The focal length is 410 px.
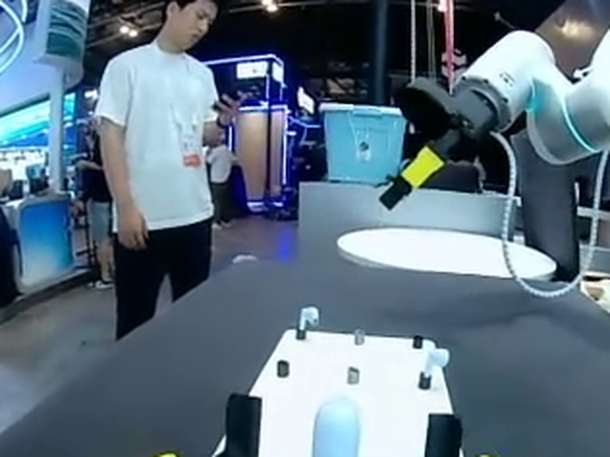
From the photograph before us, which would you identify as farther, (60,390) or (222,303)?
(222,303)

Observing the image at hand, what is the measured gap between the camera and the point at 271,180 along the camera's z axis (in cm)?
554.6

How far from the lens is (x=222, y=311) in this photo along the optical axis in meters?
0.507

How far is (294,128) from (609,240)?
424.3 centimetres

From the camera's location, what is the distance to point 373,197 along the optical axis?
4.765 feet

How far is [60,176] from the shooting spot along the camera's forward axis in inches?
118.71

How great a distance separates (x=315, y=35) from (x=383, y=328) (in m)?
5.918

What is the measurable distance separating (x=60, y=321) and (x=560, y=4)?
270.13 inches

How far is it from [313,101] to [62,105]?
3482 millimetres

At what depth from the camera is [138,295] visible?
3.991ft

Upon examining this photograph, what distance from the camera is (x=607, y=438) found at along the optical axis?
21.3 centimetres

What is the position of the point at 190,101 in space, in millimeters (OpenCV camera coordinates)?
(-370, -427, 1250)

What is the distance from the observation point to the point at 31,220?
2563mm

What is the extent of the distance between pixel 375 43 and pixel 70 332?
303.7 cm

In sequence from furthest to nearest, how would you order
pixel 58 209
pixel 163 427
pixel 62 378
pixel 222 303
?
pixel 58 209
pixel 62 378
pixel 222 303
pixel 163 427

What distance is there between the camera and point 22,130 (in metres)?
3.827

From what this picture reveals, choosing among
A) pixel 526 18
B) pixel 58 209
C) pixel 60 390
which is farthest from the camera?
pixel 526 18

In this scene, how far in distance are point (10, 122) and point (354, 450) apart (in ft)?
17.300

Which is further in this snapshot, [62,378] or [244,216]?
[244,216]

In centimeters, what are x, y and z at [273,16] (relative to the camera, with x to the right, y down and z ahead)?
(-49.9, -322.9, 552.1)

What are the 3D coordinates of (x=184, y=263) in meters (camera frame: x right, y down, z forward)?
(-0.400, 0.105, 1.308)

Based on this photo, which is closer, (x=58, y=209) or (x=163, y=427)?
(x=163, y=427)

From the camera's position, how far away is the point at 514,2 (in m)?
4.553
